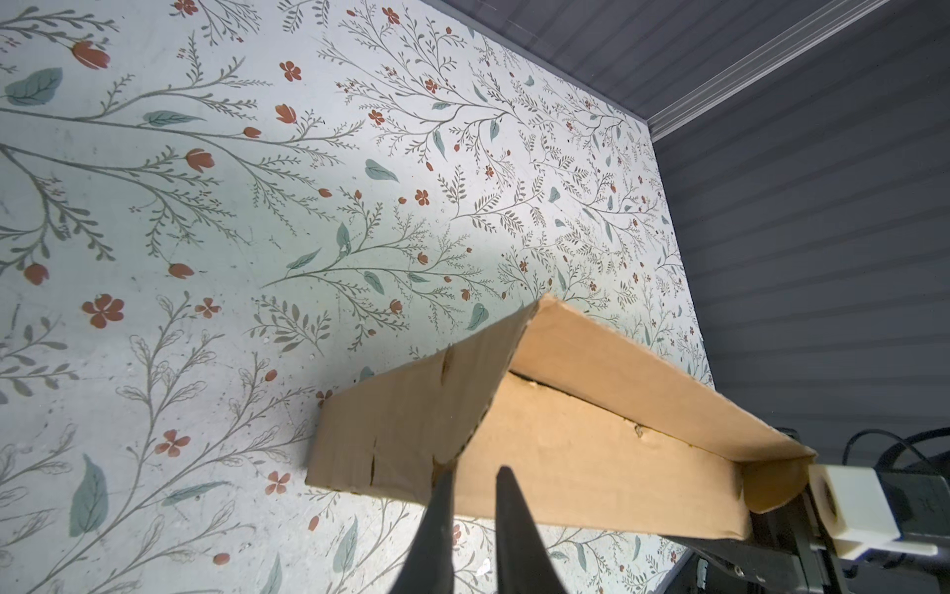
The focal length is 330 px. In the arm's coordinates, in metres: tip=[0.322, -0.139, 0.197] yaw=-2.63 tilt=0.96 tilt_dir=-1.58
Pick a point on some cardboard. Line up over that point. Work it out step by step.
Cardboard: at (628, 450)
Going straight down, the gripper lands at: (322, 448)
Offset right in the image ≈ 0.117 m
Offset up in the image ≈ 0.002 m
Image right, in the arm's axes = (cos(yaw), sin(yaw)) = (cos(-2.63), sin(-2.63)) = (-0.872, -0.490)
Image up, in the arm's axes = (-sin(yaw), cos(yaw)) = (0.490, -0.872)
Move = offset right × image right + offset up × image up = 0.117 × (-0.872, -0.490) + 0.002 × (0.490, -0.872) = (-0.101, -0.059) m
Target = tip + move = (0.322, -0.139) + (-0.101, -0.059) = (0.221, -0.198) m
Length of the move = √((-0.101)² + (-0.059)²) = 0.117 m
Lined up before moving (within 0.02 m)? 0.117 ≥ 0.02, so no
